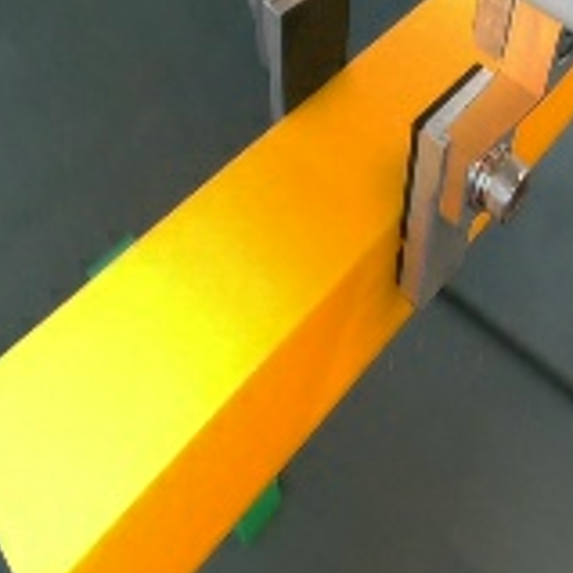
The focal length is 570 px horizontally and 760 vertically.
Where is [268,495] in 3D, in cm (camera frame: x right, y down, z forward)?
(-1.0, 9.2, 33.0)

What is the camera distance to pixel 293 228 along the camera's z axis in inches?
5.36

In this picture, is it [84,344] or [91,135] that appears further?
[91,135]

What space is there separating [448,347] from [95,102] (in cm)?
28.5

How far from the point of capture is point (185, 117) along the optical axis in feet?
1.49

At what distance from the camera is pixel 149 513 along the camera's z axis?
0.11 m

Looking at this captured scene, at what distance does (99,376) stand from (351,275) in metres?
0.06

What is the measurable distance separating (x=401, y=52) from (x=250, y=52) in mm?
336

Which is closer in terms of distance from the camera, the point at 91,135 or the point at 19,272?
the point at 19,272

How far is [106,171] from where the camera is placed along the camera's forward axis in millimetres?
421

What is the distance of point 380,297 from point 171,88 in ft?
1.11

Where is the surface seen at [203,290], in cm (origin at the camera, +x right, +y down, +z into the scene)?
(-1.8, 0.1, 12.8)

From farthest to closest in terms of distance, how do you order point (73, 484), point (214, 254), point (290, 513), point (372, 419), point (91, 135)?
point (91, 135)
point (372, 419)
point (290, 513)
point (214, 254)
point (73, 484)

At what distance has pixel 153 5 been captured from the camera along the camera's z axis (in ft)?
1.44

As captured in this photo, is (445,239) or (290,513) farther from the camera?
(290,513)

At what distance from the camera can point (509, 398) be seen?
1.224 feet

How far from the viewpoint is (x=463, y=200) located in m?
0.12

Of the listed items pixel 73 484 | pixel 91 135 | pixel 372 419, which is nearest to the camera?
pixel 73 484

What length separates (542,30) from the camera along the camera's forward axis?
10.2 cm

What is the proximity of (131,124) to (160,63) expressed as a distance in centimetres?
4.3

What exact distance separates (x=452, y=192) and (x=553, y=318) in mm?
297

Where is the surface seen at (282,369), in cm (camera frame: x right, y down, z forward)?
(-0.1, 1.4, 12.6)

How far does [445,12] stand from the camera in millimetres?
178
